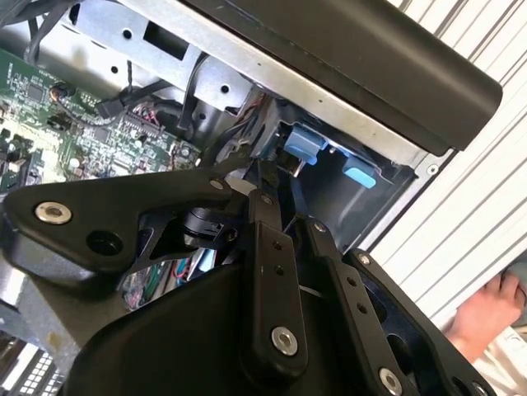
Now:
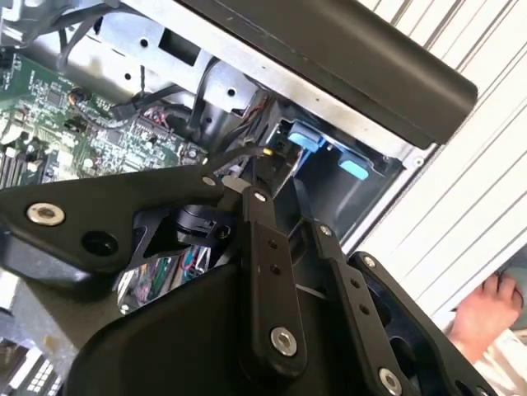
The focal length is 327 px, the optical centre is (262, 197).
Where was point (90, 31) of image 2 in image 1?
[66, 21]
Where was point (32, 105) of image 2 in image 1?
[11, 100]
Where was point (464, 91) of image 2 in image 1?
[487, 92]
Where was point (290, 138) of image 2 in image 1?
[289, 141]
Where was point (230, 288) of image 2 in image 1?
on the gripper
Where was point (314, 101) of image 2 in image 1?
[317, 103]
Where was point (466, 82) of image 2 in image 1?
[490, 82]
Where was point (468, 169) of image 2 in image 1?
[476, 168]
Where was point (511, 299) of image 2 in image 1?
[514, 298]
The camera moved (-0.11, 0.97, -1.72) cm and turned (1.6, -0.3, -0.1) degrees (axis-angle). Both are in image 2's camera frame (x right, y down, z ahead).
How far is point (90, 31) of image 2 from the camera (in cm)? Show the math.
In image 1: (66, 21)
Lens distortion: small
With the camera's turn undone = (66, 21) rotated by (-1.6, 0.3, 0.1) degrees = (71, 33)
Parallax in x = 71 - 90 = -19 px
Pixels from centre = 71 - 262 = -191 px
Depth = (focal length * move right - pixels from centre * move ahead) / parallax = (327 * (-0.11) - (-191) * (-1.72)) / (-19) = (-35.97 - 328.52) / (-19) = -364.49 / (-19) = 19.2 cm
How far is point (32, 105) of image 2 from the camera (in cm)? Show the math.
In image 1: (11, 100)
Lens distortion: small
With the camera's turn undone = (11, 100) rotated by (-1.6, 0.3, 0.1) degrees = (16, 110)
Parallax in x = 16 - 32 = -16 px
Pixels from centre = 16 - 262 = -246 px
Depth = (focal length * move right - pixels from centre * move ahead) / parallax = (327 * (-0.11) - (-246) * (-1.72)) / (-16) = (-35.97 - 423.12) / (-16) = -459.09 / (-16) = 28.7 cm
